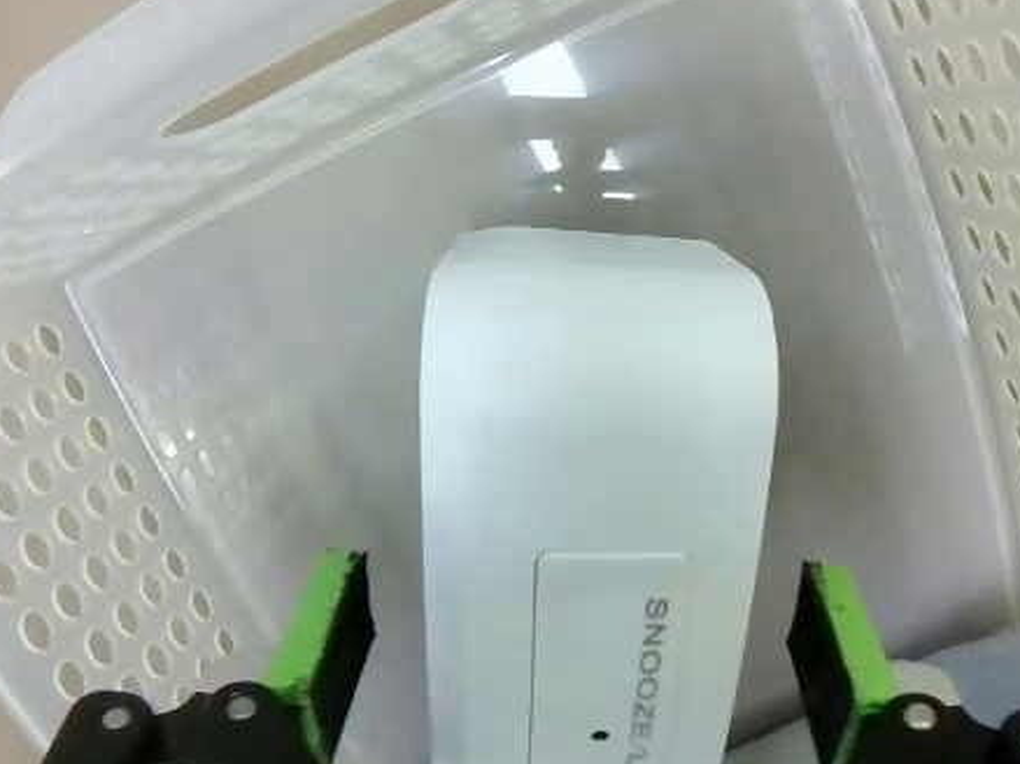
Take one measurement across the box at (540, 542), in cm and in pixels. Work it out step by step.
Physical span ≈ 4.1 cm
Edge pixels: (422, 542), (760, 542)
Span in the image = 760 - 422 = 338 px
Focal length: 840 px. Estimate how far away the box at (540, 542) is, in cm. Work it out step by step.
Depth = focal length · physical span / span in the image = 840 · 4.1 / 338 = 10.2 cm
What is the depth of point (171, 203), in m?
0.171
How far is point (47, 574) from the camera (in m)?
0.144
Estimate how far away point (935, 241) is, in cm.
17.1
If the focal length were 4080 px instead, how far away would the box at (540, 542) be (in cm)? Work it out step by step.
Depth = focal length · physical span / span in the image = 4080 · 4.1 / 338 = 49.5 cm
